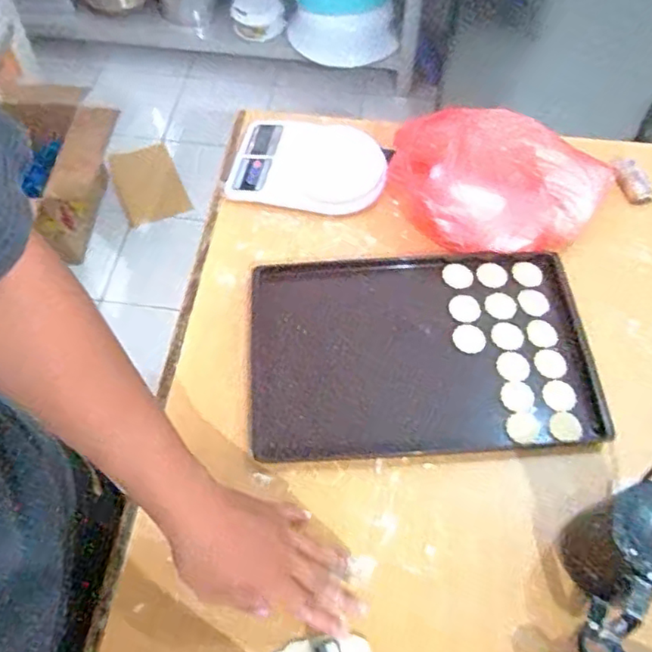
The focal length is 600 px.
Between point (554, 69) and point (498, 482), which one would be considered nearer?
point (498, 482)

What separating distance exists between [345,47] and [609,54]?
2.491ft

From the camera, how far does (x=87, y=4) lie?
1.936 m

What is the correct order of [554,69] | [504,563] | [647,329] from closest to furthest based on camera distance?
[504,563] < [647,329] < [554,69]

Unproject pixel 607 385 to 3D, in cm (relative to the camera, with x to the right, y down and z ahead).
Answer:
(31.3, 6.6, 66.9)

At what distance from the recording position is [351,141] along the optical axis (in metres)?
0.797

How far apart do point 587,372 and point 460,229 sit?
0.714 feet

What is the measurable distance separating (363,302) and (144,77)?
1598mm

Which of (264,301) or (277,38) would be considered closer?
(264,301)

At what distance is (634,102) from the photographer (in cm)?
175.6

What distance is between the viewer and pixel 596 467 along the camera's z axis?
609 millimetres

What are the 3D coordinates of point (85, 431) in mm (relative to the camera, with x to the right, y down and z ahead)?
(-171, 75, 431)

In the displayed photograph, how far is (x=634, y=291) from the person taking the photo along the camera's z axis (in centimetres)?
73.3

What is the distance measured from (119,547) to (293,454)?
18.9cm

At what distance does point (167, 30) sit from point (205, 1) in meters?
0.169

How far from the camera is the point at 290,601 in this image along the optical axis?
0.490 metres

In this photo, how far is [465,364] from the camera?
67.1cm

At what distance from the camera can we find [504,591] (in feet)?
1.833

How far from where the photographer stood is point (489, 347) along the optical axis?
680 millimetres

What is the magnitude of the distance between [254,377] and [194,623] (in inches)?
9.86

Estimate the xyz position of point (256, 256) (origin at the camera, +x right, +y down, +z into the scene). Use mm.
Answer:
(-86, -86, 740)

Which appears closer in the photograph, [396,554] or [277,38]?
[396,554]

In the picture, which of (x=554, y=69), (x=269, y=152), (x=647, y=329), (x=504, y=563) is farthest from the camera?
(x=554, y=69)
